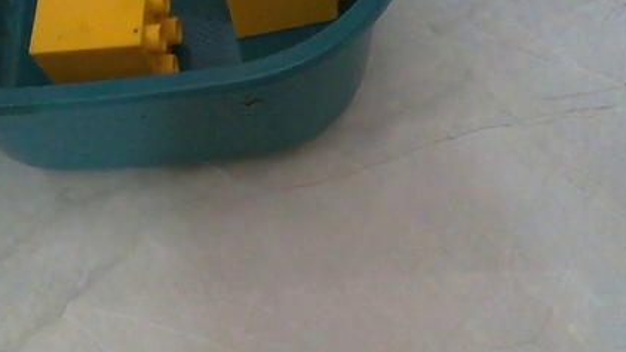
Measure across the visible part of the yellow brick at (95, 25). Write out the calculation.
True span ~ 4.9 cm
Endpoints: (32, 31), (176, 18)
Span in the image = sqrt((176 - 32)**2 + (31 - 18)**2) = 145 px
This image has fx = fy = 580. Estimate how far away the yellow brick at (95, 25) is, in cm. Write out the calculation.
Depth = focal length * true span / span in the image = 580 * 4.9 / 145 = 19.6 cm
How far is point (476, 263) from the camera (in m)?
0.183
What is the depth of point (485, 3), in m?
0.210
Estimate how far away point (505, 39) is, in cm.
20.5
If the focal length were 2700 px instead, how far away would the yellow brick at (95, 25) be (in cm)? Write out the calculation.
Depth = focal length * true span / span in the image = 2700 * 4.9 / 145 = 91.2 cm
